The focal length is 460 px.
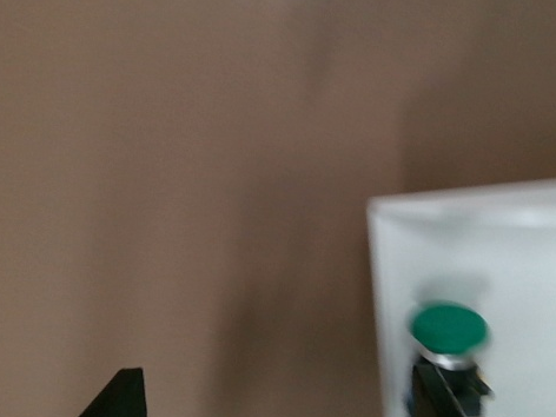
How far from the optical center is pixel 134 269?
340 mm

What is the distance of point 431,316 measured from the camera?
0.235 metres

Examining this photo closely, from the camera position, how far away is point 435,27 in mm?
277

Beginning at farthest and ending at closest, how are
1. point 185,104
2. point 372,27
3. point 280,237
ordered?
1. point 280,237
2. point 185,104
3. point 372,27

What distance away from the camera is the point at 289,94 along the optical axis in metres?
0.296

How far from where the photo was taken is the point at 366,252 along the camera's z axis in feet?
1.058

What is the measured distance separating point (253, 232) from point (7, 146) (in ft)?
0.582

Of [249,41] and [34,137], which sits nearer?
[249,41]

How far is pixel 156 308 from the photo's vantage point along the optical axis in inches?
13.71

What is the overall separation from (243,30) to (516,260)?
0.211 meters

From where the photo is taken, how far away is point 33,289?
1.147ft

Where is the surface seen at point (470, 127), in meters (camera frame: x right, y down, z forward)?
(0.127, -0.053, 0.292)

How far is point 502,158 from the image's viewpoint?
0.296 meters

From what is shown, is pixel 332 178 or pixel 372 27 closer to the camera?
pixel 372 27

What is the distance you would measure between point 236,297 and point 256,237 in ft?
0.164

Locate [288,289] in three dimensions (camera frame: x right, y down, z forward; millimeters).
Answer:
(8, 59, 336)

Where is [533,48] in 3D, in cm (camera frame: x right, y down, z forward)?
(16.1, -10.1, 27.5)

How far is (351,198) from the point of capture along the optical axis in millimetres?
313

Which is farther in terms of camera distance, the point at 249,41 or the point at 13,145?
the point at 13,145

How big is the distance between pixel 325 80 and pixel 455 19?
0.289 feet

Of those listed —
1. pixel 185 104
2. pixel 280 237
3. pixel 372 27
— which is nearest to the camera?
pixel 372 27

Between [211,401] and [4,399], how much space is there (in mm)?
167

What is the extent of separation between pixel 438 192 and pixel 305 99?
0.111m
